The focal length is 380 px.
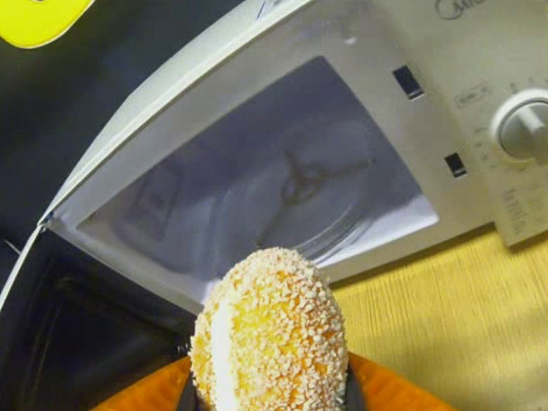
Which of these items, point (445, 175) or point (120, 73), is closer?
point (445, 175)

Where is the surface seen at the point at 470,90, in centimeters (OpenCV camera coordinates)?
(9.7, -6.4, 15.7)

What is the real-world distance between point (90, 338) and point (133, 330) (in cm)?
4.5

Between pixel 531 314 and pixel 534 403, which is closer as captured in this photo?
pixel 534 403

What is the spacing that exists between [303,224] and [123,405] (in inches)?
11.19

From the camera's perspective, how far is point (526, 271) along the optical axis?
23.7 cm

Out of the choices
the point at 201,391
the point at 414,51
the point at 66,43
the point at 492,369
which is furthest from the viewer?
the point at 66,43

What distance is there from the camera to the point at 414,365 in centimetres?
24.7

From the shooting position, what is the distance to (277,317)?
0.121m

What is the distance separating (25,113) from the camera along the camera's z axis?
623 millimetres

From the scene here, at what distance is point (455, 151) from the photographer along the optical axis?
0.210 meters

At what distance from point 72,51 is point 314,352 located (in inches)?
27.04

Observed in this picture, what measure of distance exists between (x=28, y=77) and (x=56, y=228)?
0.528m

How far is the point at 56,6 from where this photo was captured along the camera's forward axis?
48.0 centimetres

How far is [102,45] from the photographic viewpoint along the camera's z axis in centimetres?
54.9

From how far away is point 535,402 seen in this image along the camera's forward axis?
16.7 centimetres

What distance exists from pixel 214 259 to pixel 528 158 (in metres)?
0.309

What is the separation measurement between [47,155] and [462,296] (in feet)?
2.561

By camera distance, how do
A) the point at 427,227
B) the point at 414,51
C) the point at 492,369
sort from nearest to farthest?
the point at 414,51, the point at 492,369, the point at 427,227

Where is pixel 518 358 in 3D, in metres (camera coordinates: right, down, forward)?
(0.171, 0.120, 0.198)

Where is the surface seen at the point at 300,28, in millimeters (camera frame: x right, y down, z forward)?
(13, -95, 158)

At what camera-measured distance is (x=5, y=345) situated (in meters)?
0.178

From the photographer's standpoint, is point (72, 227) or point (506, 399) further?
point (72, 227)
